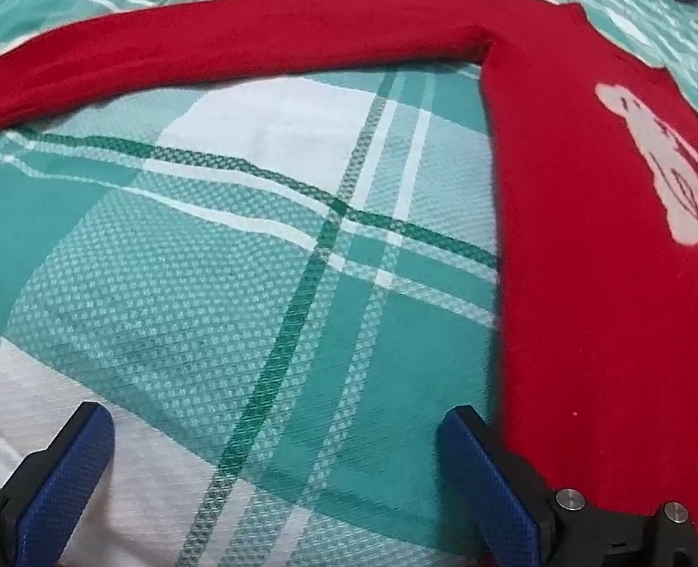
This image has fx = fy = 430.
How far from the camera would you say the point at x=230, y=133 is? about 16.2 centimetres
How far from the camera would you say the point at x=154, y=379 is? about 10.4 centimetres
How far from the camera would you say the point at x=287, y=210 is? about 14.4 centimetres
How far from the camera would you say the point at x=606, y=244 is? about 16.5 centimetres
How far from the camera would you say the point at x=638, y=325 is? about 14.8 centimetres
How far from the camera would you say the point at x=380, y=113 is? about 18.6 centimetres
